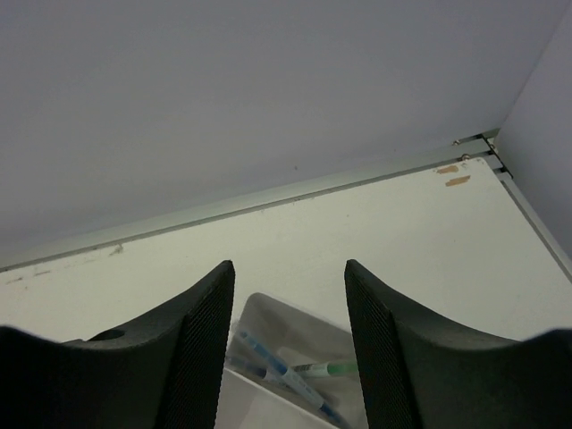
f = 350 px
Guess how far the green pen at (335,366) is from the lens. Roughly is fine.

225 mm

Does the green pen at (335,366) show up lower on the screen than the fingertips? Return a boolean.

true

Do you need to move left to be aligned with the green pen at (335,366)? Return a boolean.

false

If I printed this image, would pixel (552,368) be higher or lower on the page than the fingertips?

lower

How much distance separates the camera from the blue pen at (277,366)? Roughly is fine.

223 mm

